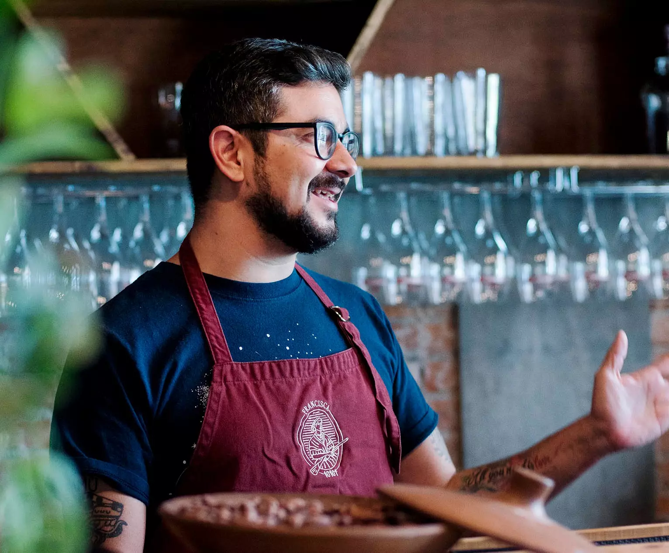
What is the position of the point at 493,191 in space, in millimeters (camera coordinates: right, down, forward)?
(512, -274, 2410)

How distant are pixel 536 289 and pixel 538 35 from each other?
96 cm

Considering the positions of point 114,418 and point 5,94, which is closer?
point 5,94

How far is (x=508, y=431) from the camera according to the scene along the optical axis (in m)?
2.76

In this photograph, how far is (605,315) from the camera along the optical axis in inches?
110

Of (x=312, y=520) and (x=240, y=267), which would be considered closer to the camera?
(x=312, y=520)

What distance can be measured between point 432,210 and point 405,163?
1.23 ft

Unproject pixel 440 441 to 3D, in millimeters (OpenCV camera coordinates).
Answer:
(222, 345, 1565)

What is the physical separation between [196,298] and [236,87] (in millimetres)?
423

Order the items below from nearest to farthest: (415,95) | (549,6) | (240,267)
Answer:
1. (240,267)
2. (415,95)
3. (549,6)

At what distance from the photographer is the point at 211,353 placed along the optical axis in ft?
4.22

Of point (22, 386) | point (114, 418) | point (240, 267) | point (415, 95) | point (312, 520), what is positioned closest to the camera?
point (22, 386)

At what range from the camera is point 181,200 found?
8.05 feet

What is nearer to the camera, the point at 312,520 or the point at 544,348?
the point at 312,520

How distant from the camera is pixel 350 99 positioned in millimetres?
2246

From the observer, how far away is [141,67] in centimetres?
257

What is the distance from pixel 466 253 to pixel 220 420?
1363mm

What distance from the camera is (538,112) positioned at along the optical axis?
2.71 m

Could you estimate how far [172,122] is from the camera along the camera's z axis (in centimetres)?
228

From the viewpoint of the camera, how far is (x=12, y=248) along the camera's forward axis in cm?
219

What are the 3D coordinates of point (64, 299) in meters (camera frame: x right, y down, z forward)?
(-0.15, 0.01, 0.41)

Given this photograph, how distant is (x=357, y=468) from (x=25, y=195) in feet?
4.86

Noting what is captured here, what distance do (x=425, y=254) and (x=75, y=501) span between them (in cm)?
207
